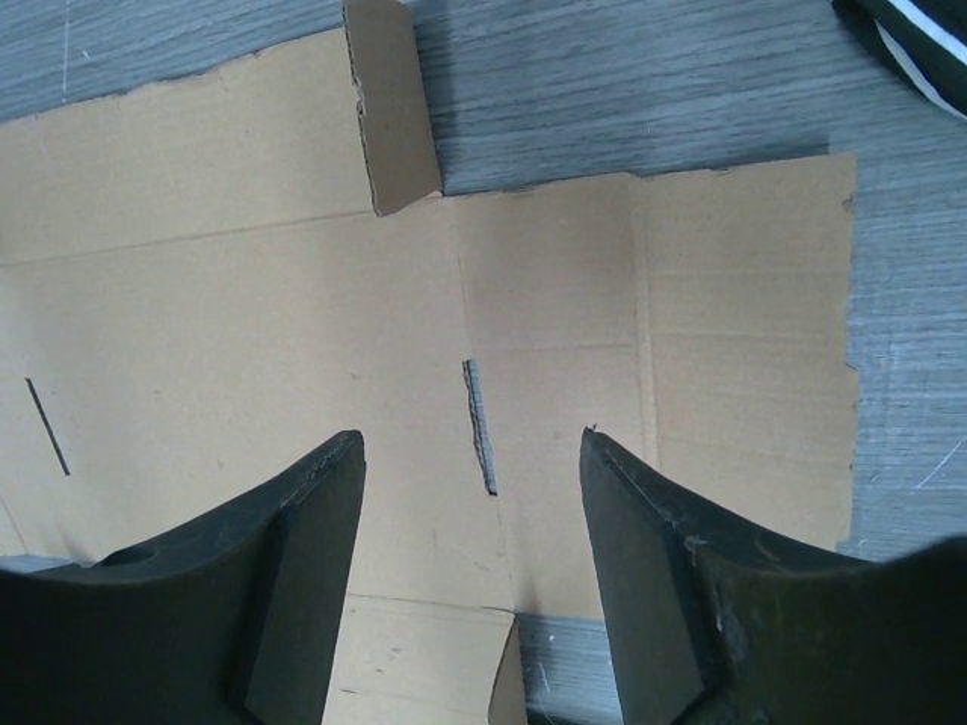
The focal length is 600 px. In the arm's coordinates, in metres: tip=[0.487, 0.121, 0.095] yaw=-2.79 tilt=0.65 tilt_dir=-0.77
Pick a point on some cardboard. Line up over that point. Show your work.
Cardboard: pixel (213, 305)
Going straight down, the gripper lands at: (536, 357)
Offset right in the picture ≈ -0.144 m
Offset up in the picture ≈ 0.011 m
Picture right, in the arm's axes = (cos(yaw), sin(yaw)) = (cos(-2.79), sin(-2.79)) = (-0.939, -0.344)
Picture up, in the arm's axes = (-sin(yaw), cos(yaw)) = (0.344, -0.939)
Move = offset right × picture right + offset up × picture up = -0.144 × (-0.939, -0.344) + 0.011 × (0.344, -0.939) = (0.139, 0.039) m
Target = tip + move = (0.487, 0.121) + (0.139, 0.039) = (0.626, 0.160) m
Length of the move = √(0.139² + 0.039²) = 0.144 m
Lined up already (within 0.02 m)? 0.144 ≥ 0.02, so no
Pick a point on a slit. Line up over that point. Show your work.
Slit: pixel (32, 388)
Going straight down, the gripper lands at: (536, 357)
Offset right in the picture ≈ -0.279 m
Offset up in the picture ≈ -0.043 m
Picture right, in the arm's axes = (cos(yaw), sin(yaw)) = (cos(-2.79), sin(-2.79)) = (-0.939, -0.344)
Picture up, in the arm's axes = (-sin(yaw), cos(yaw)) = (0.344, -0.939)
Move = offset right × picture right + offset up × picture up = -0.279 × (-0.939, -0.344) + (-0.043) × (0.344, -0.939) = (0.247, 0.136) m
Target = tip + move = (0.487, 0.121) + (0.247, 0.136) = (0.734, 0.257) m
Length of the move = √(0.247² + 0.136²) = 0.282 m
Lined up already (within 0.02 m)? 0.282 ≥ 0.02, so no
